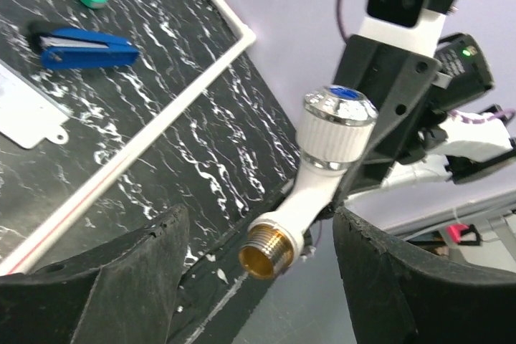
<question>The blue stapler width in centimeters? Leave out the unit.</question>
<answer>5.8</answer>
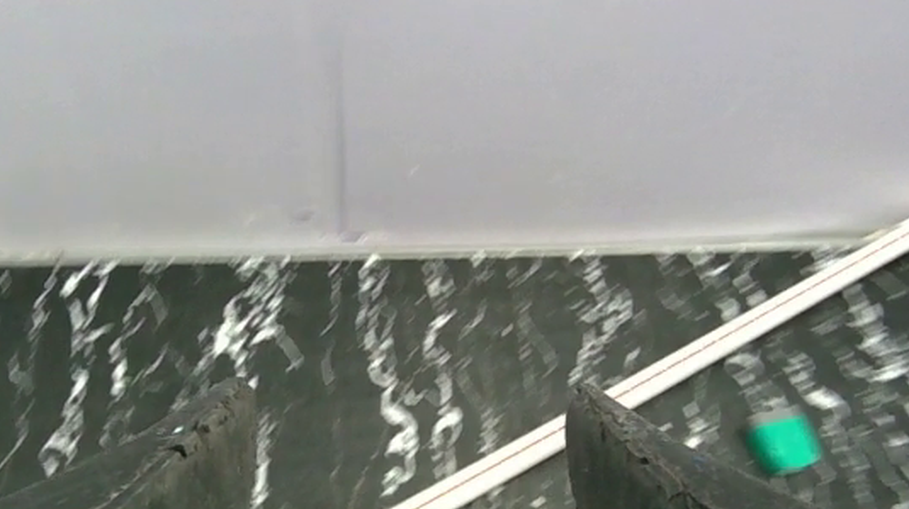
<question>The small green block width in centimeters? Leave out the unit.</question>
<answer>5.6</answer>
